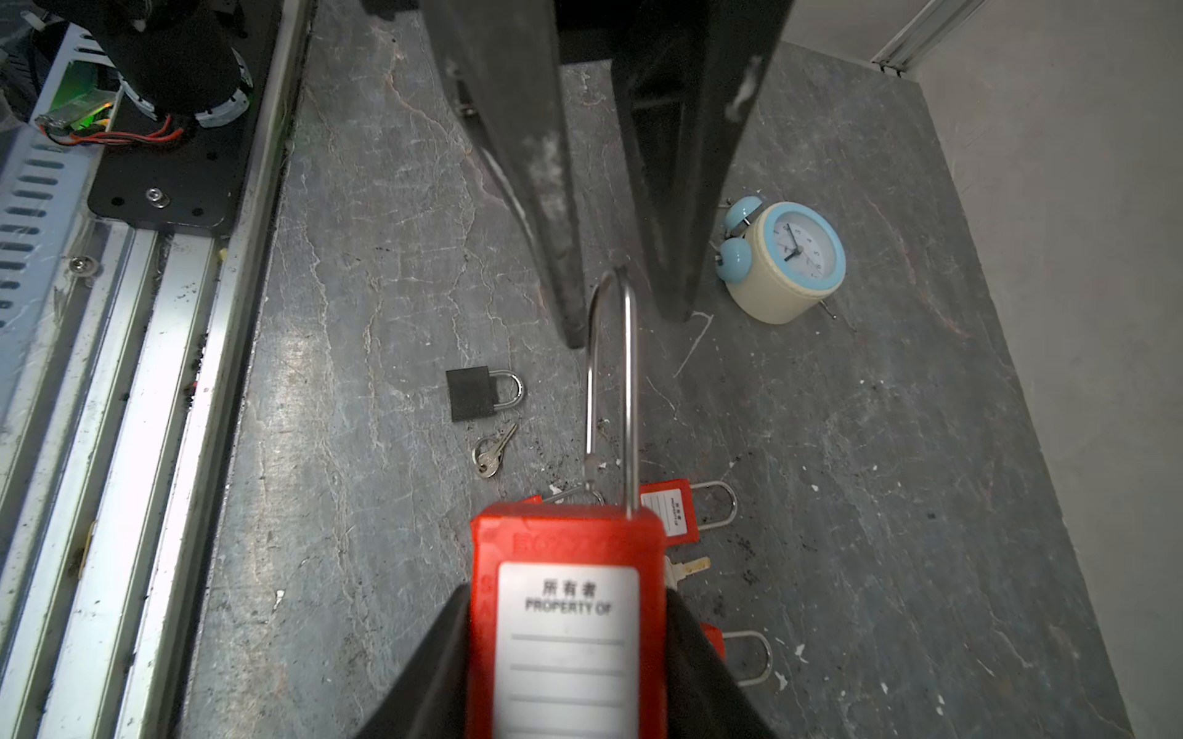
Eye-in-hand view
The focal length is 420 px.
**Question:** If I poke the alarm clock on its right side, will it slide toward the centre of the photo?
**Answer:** Yes.

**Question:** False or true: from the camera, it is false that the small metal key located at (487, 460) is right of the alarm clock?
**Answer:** True.

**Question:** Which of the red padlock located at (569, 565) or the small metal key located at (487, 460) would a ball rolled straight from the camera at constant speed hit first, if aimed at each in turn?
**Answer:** The red padlock.

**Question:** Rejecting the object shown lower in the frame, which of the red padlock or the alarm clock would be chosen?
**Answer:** The alarm clock.

